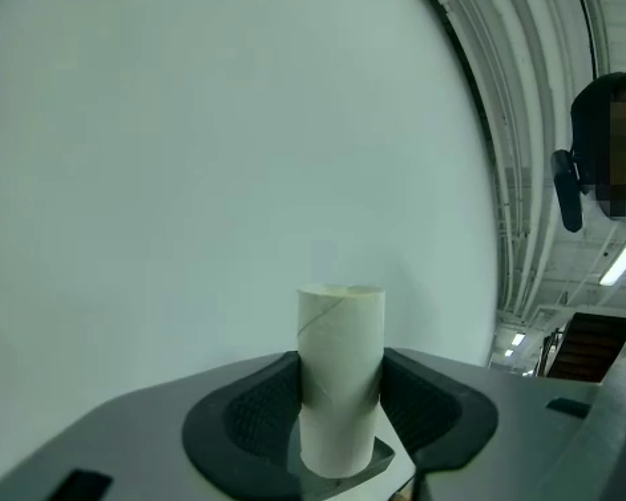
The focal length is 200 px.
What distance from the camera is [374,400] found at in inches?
3.19

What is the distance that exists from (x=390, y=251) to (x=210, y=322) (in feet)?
0.756

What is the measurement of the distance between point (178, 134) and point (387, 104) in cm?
28.0

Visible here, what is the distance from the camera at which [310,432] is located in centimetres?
8.3

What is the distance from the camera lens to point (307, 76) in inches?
6.69

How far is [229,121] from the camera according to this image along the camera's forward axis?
0.134 meters

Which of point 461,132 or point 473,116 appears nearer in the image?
point 461,132

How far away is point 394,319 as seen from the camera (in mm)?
289

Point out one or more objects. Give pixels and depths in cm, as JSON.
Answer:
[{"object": "cardboard tube", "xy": [340, 344], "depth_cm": 7.6}]

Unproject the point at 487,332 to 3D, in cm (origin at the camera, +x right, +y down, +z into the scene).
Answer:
(172.3, 82.0, 148.2)

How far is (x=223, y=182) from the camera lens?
0.450ft

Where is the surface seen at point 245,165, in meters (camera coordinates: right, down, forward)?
(-0.052, -0.065, 0.145)

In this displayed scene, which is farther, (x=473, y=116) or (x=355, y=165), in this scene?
(x=473, y=116)

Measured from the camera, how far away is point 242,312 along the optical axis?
150 mm

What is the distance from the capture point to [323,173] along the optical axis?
19.0 centimetres

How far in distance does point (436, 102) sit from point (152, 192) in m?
0.598

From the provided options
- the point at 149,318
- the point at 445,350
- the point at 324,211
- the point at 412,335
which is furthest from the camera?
the point at 445,350
